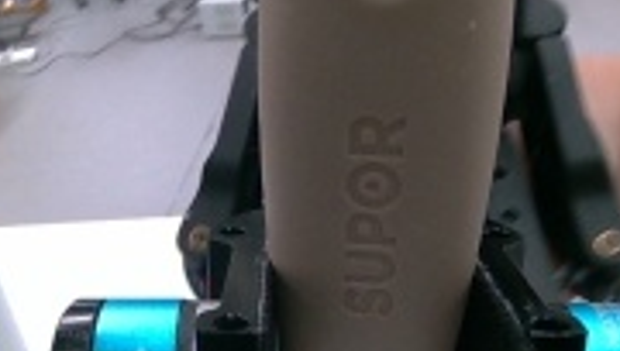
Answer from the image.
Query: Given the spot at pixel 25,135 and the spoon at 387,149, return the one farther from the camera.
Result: the spot at pixel 25,135
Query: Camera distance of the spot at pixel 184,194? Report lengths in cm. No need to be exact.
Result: 202 cm
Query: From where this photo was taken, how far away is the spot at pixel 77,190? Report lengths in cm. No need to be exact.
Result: 211 cm
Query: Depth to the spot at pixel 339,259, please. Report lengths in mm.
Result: 87 mm
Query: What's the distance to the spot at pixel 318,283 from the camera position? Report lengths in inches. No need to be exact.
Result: 3 in
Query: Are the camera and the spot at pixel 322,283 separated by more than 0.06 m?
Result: yes
